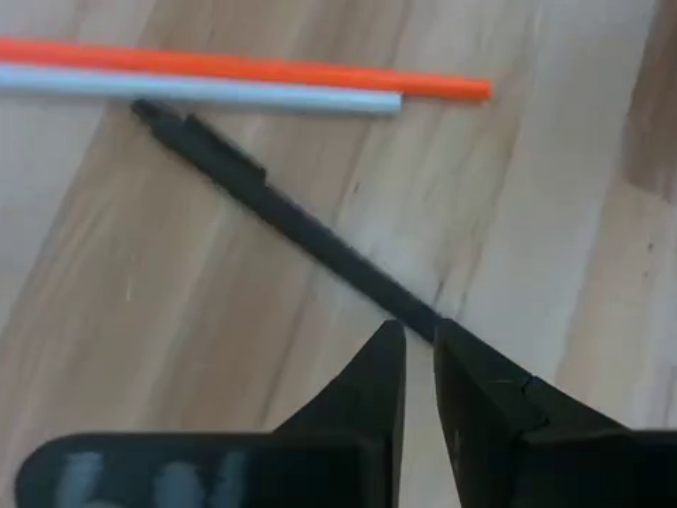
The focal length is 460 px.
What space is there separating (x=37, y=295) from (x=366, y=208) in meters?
0.10

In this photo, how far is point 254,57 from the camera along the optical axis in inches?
6.08

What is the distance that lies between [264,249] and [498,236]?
3.32 inches

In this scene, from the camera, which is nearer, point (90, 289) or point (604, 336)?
point (90, 289)

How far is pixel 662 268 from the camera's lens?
177 millimetres

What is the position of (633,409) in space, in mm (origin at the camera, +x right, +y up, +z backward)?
(116, -61, -170)

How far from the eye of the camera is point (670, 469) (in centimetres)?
3.3

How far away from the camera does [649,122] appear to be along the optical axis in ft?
0.60

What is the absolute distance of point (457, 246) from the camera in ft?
0.53

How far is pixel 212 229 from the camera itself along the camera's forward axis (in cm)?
14.8

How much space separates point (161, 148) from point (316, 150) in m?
0.05

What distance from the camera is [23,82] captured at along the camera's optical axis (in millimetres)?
141

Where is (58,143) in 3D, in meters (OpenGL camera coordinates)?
(-0.083, 0.033, -0.142)

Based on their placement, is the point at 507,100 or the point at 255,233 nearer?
the point at 255,233

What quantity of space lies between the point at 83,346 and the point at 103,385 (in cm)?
1.3

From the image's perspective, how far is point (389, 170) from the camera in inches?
6.30
